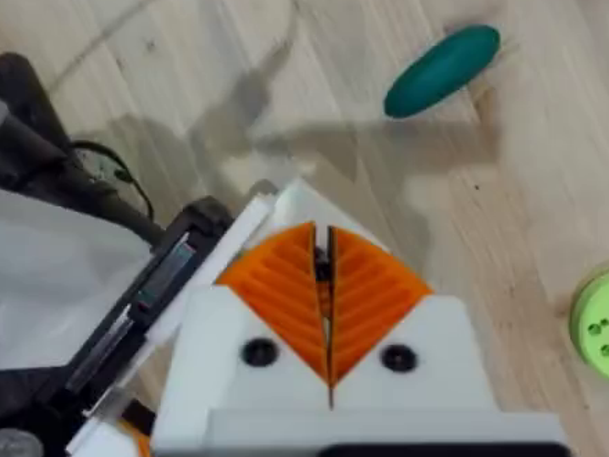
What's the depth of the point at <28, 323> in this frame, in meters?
0.171 m
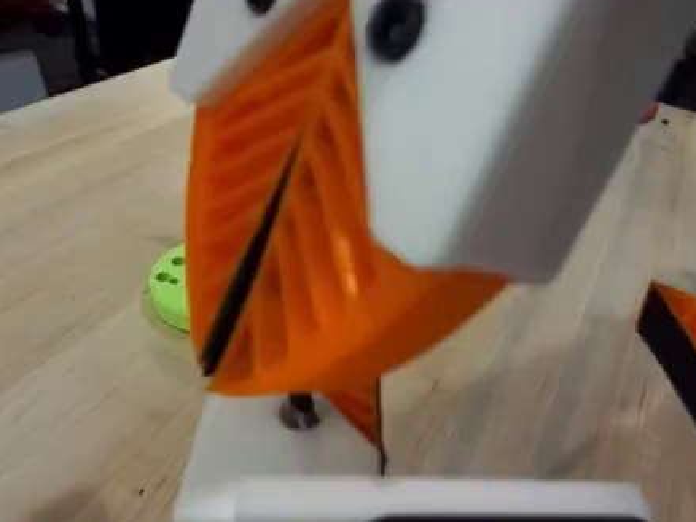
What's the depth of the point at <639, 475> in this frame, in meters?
0.333 m
